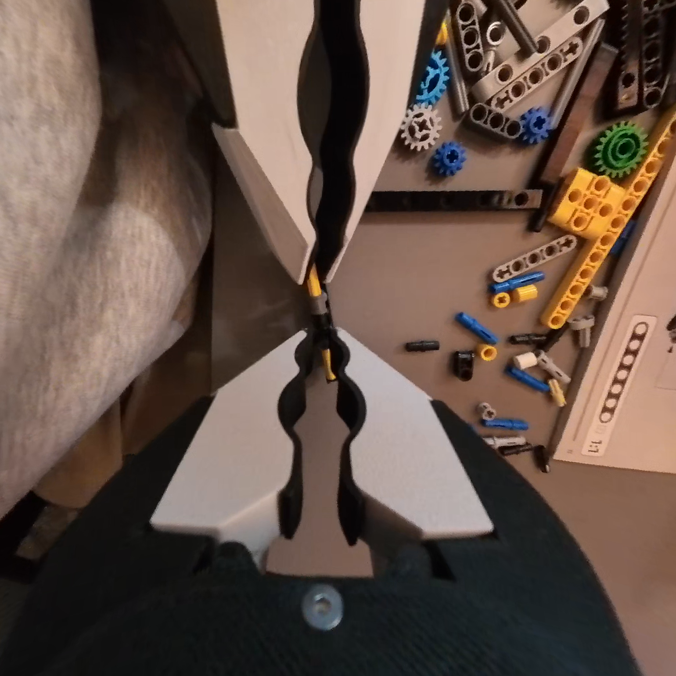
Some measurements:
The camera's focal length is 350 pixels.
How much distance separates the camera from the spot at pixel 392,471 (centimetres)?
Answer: 7 cm
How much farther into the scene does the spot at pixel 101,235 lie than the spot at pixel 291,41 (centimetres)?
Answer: 3 cm
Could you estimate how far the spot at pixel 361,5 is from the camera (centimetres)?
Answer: 10 cm
